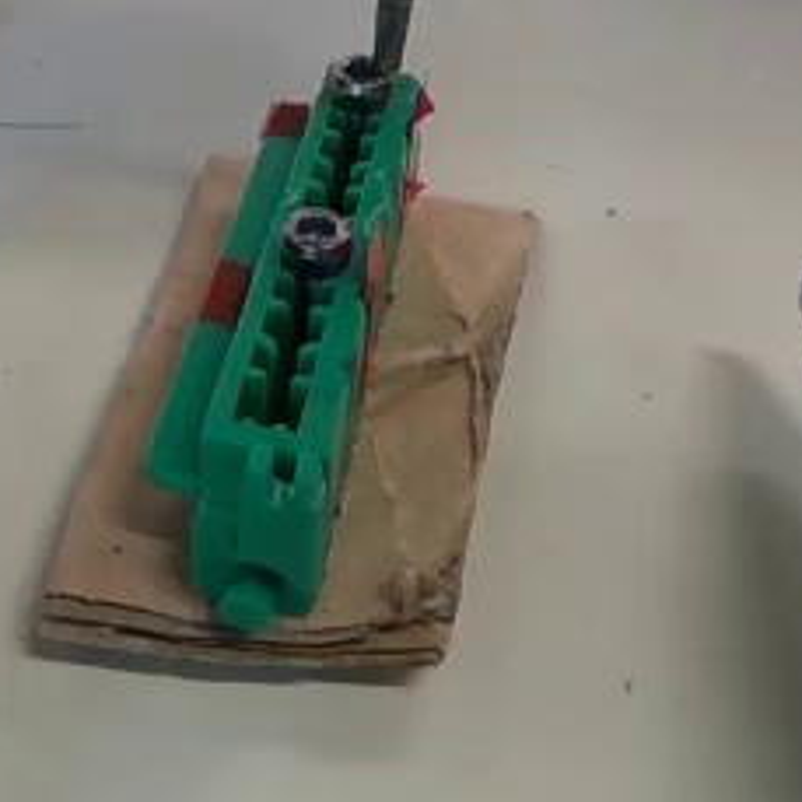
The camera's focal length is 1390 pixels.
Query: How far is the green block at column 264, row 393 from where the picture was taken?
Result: 9.6 centimeters
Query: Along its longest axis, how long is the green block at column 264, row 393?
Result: 4.3 centimeters
